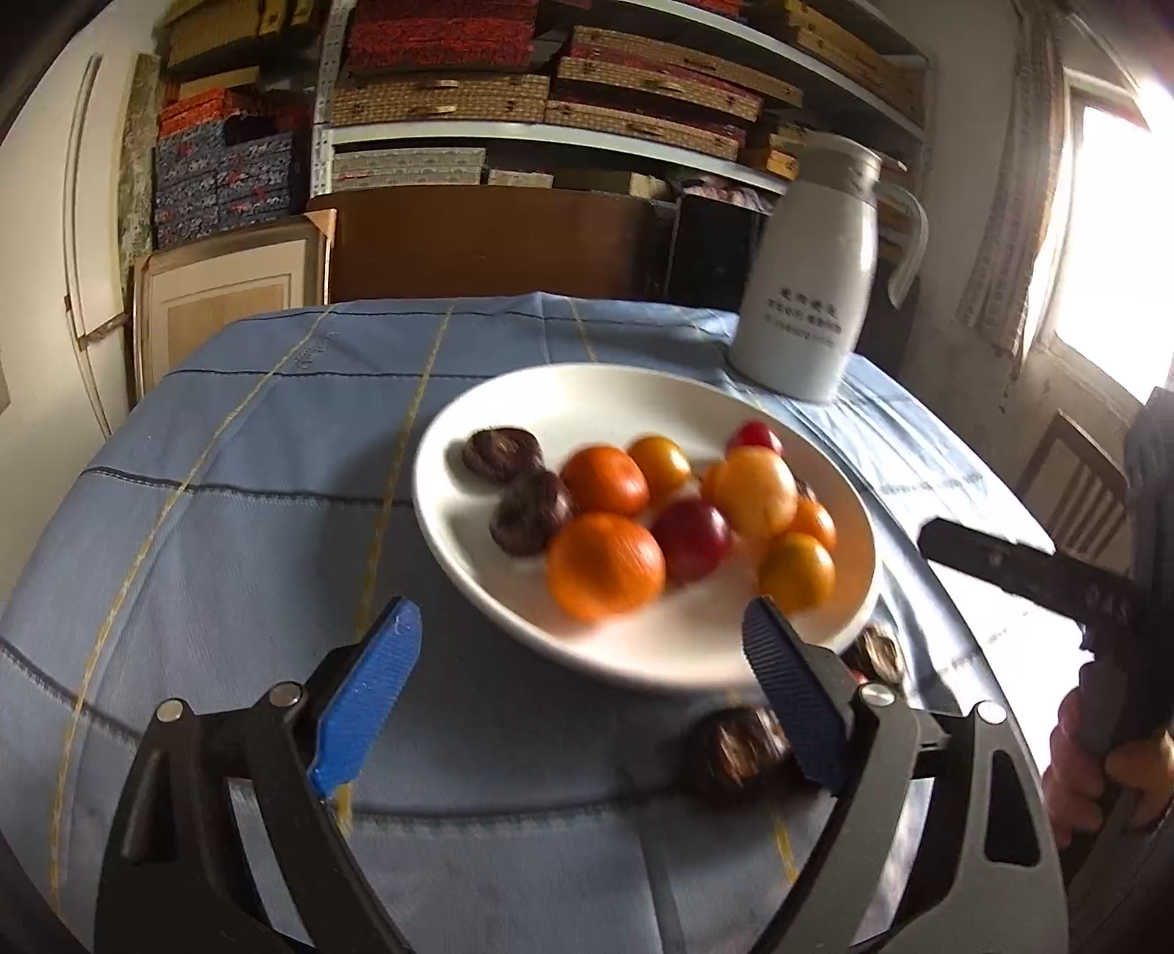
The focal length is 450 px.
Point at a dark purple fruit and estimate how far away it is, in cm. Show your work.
Pixel: (536, 505)
Endpoints: (500, 547), (560, 479)
Size in pixels = sqrt((560 - 500)^2 + (547 - 479)^2) = 91 px
Actual size: about 4.0 cm
Distance = focal length * actual size / size in pixels = 450 * 4.0 / 91 = 19.8 cm
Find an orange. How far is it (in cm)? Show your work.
Pixel: (605, 564)
Endpoints: (547, 579), (659, 547)
Size in pixels = sqrt((659 - 547)^2 + (579 - 547)^2) = 116 px
Actual size: about 4.5 cm
Distance = focal length * actual size / size in pixels = 450 * 4.5 / 116 = 17.5 cm
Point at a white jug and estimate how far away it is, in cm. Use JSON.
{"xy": [805, 303], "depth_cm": 38.7}
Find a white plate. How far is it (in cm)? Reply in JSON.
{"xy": [682, 641], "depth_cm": 18.2}
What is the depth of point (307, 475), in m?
0.243
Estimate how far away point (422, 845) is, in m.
0.108
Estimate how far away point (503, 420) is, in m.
0.277
